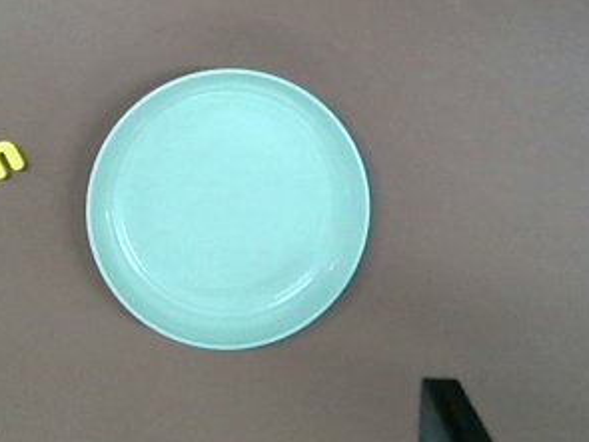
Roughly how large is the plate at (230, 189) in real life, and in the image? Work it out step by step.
Physical span ≈ 20.2 cm
Edge pixels: (128, 308), (329, 108)
Apparent span = sqrt((329 - 128)^2 + (308 - 108)^2) = 284 px
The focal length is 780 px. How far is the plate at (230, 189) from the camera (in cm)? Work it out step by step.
Distance = focal length * physical span / apparent span = 780 * 20.2 / 284 = 55.5 cm
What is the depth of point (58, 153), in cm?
55.9
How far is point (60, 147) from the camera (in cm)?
55.9
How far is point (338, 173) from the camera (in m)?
0.558
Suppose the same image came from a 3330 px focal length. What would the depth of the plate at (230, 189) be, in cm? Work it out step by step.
Distance = focal length * physical span / apparent span = 3330 * 20.2 / 284 = 236.9 cm
